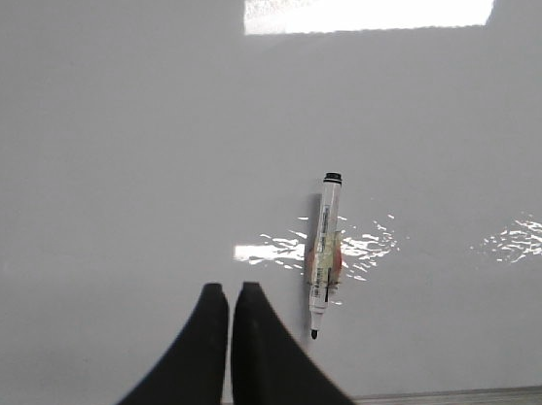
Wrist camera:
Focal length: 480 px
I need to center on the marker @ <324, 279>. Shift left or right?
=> I'm going with right.
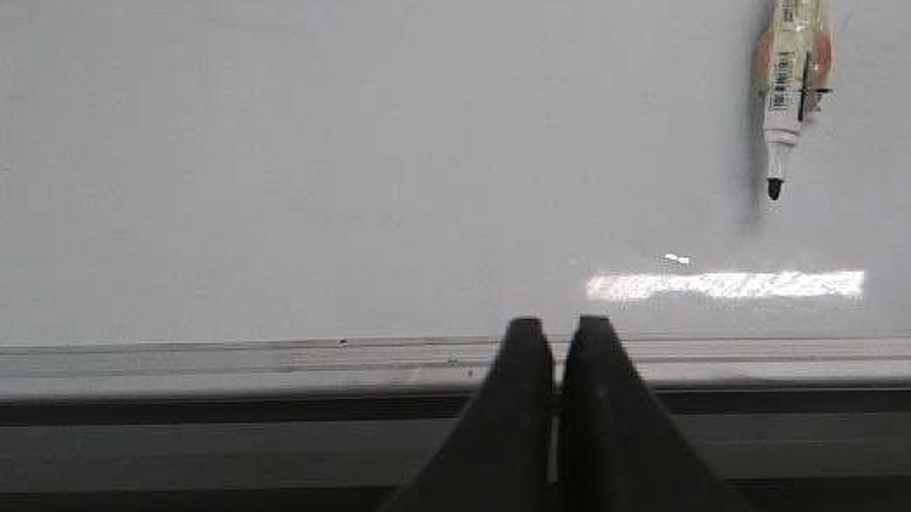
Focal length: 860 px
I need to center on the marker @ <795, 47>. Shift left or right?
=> I'm going with right.
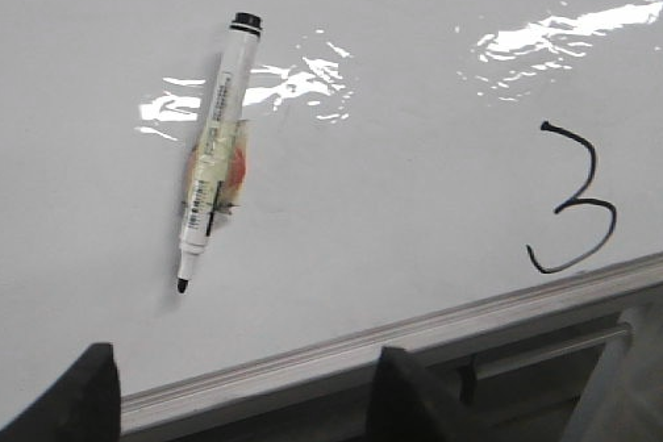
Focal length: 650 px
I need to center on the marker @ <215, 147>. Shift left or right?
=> I'm going with left.
